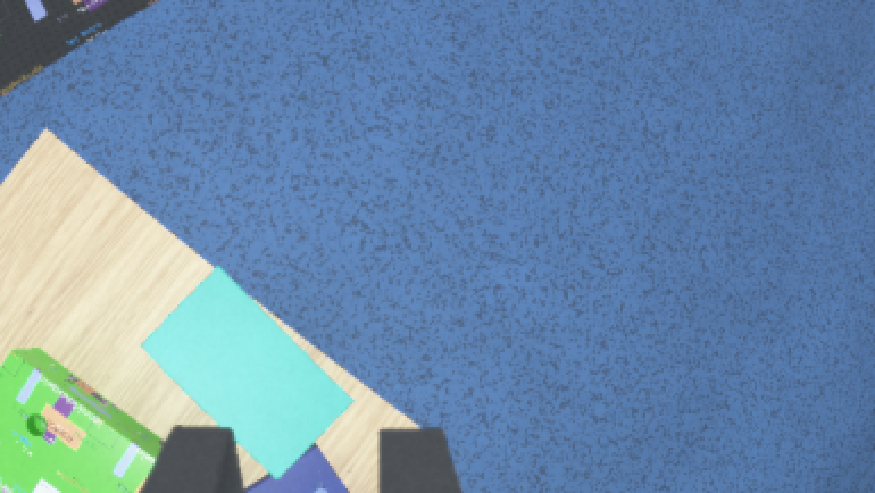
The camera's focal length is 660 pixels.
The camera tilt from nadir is 17°.
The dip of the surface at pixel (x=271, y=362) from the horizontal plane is 0°.
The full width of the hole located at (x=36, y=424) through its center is 1.7 cm.
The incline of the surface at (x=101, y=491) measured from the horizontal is 0°.
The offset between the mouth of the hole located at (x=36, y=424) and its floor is 1.9 cm.
